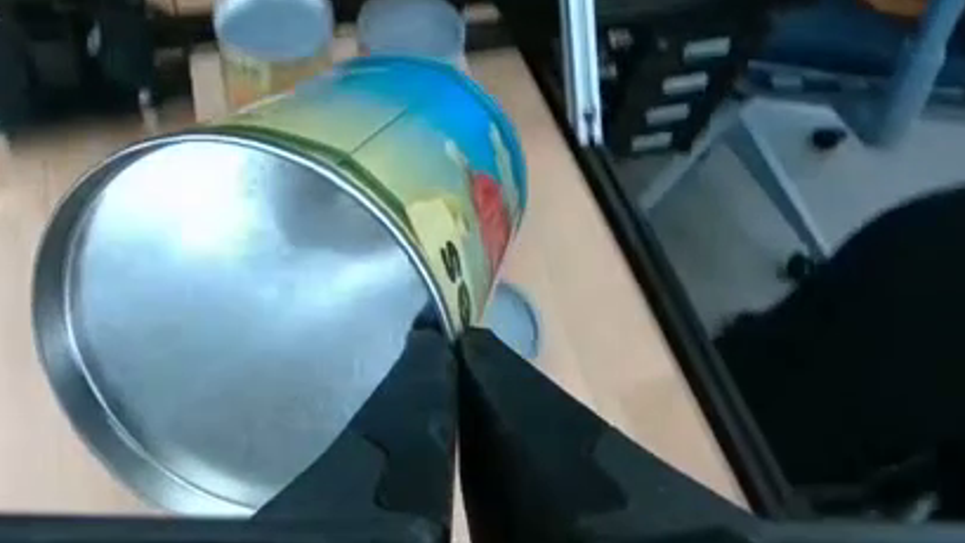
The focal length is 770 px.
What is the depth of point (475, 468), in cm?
8.7
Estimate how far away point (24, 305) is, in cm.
47.7
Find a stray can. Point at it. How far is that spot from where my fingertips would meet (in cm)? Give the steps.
Where the fingertips would meet: at (448, 358), depth ≈ 11.0 cm
Stray can: at (272, 15), depth ≈ 43.0 cm
Ahead = object depth − fingertip depth = 43.0 − 11.0 = 32.0 cm
Right of the fingertips ≈ -6.9 cm
Down from the fingertips ≈ -13.7 cm
Total distance = √(ahead² + right² + down²) = √(32.0² + (-6.9)² + (-13.7)²) = 35.5 cm
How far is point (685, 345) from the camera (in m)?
0.49
